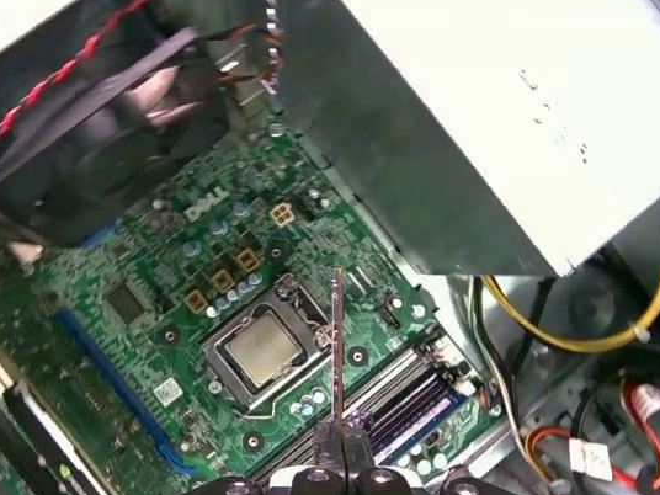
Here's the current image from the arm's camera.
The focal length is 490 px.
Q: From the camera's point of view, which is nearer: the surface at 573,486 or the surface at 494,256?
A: surface at 494,256
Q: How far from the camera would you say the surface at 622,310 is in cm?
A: 30.5
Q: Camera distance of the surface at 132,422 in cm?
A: 23.9
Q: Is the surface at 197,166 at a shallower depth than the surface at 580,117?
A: nope
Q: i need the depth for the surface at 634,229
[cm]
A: 26.1
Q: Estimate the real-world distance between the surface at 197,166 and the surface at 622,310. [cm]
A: 27.1
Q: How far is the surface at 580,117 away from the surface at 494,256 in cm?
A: 5.3
